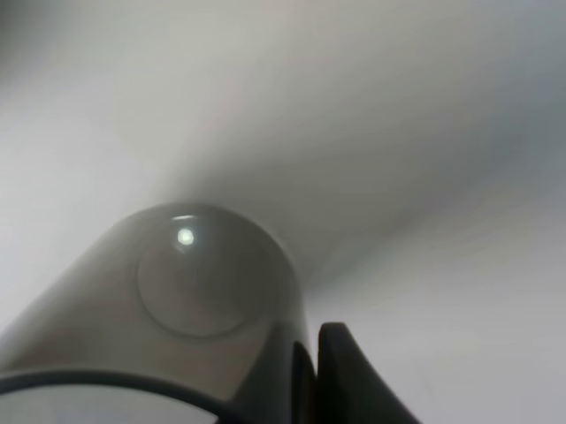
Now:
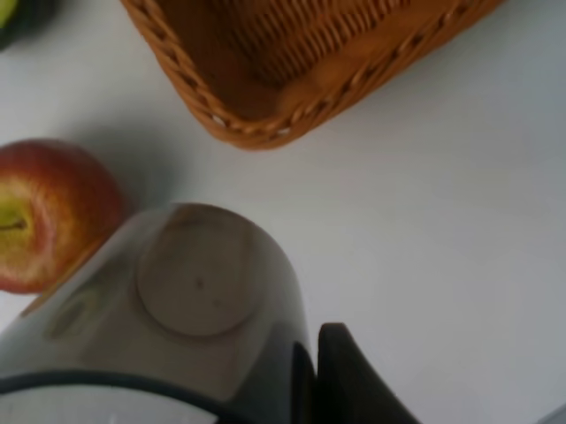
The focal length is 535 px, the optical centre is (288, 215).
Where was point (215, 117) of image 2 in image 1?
out of view
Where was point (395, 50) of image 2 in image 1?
out of view
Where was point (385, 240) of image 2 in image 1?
[502, 111]
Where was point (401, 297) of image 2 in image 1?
[511, 222]
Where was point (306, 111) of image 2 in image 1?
out of view
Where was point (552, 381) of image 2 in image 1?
out of view
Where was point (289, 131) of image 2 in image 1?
out of view
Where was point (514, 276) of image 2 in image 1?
out of view
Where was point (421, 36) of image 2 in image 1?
out of view
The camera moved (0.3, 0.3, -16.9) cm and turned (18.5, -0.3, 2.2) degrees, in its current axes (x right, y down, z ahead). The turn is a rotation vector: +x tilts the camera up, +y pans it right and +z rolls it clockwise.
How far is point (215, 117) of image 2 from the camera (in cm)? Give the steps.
Match in image 1: out of view, so can't triangulate
Estimated depth ≈ 24.9 cm
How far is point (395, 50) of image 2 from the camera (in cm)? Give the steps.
Match in image 1: out of view, so can't triangulate
Estimated depth ≈ 24.5 cm
